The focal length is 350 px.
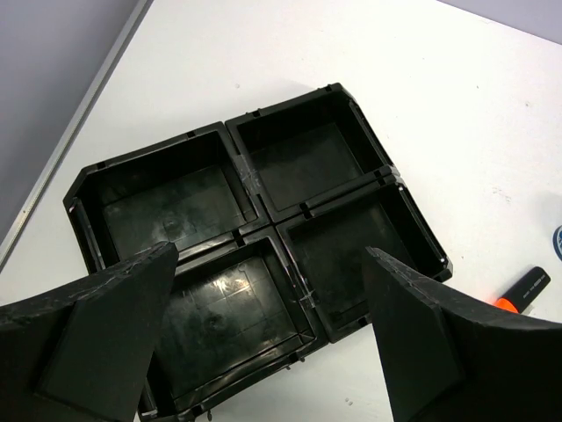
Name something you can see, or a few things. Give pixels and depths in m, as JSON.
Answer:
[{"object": "black tray", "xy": [255, 190], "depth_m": 0.334}]

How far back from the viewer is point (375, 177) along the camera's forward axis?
0.357 meters

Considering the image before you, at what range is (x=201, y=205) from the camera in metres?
0.402

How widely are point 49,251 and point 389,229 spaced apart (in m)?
0.389

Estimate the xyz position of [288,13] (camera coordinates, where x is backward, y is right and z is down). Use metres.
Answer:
(-0.507, 0.011, -0.297)

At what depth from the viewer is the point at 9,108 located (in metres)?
0.364

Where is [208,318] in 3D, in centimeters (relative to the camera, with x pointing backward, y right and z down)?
(-36.7, -7.7, 11.1)

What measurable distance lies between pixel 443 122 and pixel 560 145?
18.5cm

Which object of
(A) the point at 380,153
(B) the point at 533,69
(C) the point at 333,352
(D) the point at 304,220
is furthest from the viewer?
(B) the point at 533,69

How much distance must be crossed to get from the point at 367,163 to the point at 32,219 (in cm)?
39.2

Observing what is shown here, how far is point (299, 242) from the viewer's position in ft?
1.325

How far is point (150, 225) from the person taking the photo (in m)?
0.387

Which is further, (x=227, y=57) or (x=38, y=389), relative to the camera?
(x=227, y=57)

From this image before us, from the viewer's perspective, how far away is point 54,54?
0.404 metres

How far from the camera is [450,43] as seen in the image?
53.4cm

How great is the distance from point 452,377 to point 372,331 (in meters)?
0.338

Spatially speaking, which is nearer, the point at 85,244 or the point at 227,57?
the point at 85,244

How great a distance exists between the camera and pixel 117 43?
1.554 feet
